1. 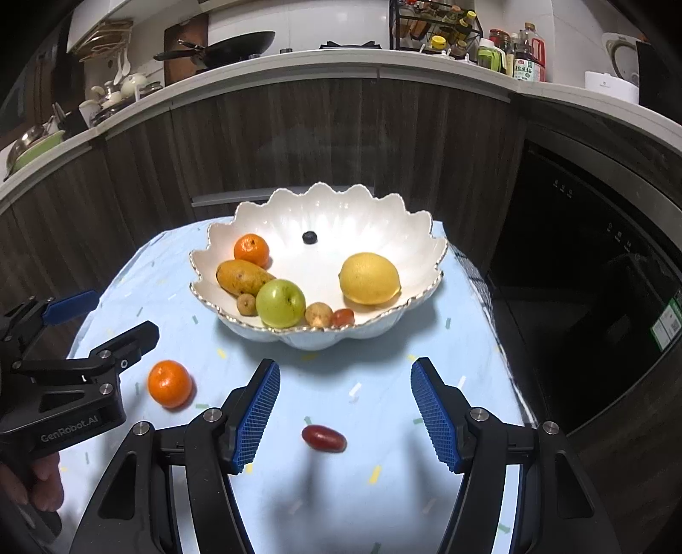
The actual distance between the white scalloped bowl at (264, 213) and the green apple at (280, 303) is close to 19 centimetres.
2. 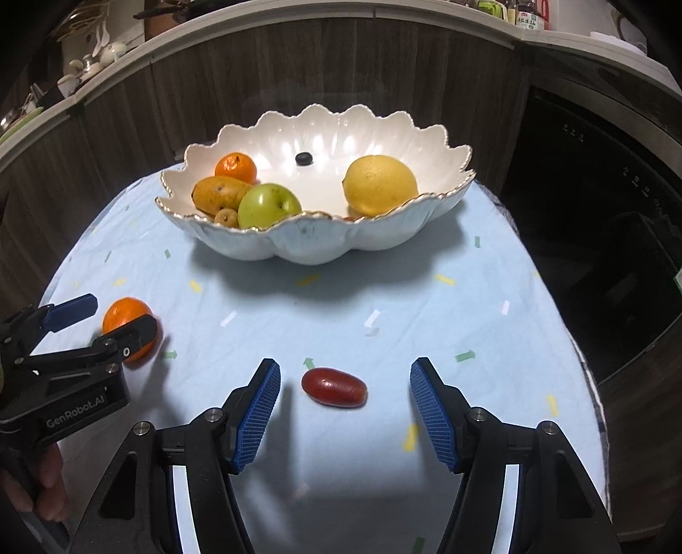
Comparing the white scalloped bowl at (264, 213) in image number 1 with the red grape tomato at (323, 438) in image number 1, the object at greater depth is the white scalloped bowl.
